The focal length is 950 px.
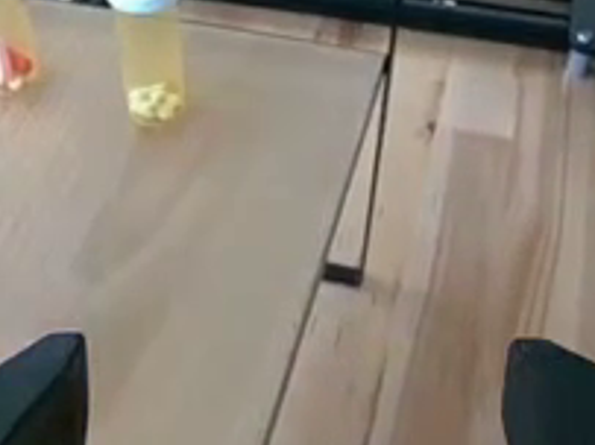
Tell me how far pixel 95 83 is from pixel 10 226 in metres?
0.07

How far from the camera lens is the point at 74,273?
12.10 inches

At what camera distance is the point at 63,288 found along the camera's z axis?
0.30 m

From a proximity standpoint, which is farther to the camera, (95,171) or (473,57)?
(473,57)

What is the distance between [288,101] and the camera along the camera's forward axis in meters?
0.36

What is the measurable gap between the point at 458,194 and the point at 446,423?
5.71 inches

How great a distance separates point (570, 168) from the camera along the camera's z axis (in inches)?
21.65

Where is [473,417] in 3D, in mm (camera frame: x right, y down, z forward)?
(80, 90, 444)

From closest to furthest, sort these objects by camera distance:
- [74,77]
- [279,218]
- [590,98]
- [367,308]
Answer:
[279,218] → [74,77] → [367,308] → [590,98]

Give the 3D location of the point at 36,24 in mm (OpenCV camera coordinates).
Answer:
(-110, -83, 391)

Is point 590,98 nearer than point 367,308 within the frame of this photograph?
No

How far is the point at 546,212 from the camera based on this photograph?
0.53 meters

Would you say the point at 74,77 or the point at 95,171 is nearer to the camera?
the point at 95,171

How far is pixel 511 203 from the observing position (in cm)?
53.2

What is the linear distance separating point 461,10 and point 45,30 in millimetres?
320

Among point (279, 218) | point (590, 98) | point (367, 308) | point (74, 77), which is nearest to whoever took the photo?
point (279, 218)

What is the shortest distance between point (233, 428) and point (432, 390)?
199 millimetres

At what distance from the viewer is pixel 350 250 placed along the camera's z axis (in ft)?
1.66

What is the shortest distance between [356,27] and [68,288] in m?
0.38

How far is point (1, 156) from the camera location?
34.3 centimetres

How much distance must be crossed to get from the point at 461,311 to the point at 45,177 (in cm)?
23.5

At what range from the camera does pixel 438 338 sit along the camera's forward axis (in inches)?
18.60

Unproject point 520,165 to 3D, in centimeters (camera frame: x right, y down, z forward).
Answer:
(12.6, -3.3, 55.1)
